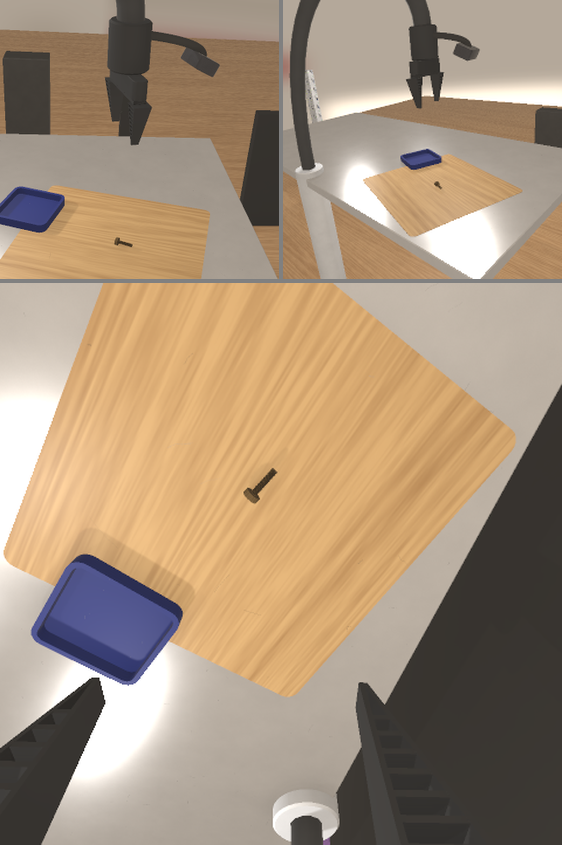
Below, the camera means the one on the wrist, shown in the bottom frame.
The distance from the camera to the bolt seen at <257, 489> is thirty-four centimetres.
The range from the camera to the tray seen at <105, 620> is forty-one centimetres.
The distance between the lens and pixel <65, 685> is forty-six centimetres.
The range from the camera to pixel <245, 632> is forty-two centimetres.
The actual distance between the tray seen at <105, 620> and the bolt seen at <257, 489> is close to twenty-one centimetres.
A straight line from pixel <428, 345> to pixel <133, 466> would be twenty-five centimetres long.
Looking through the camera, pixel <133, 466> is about thirty-five centimetres away.
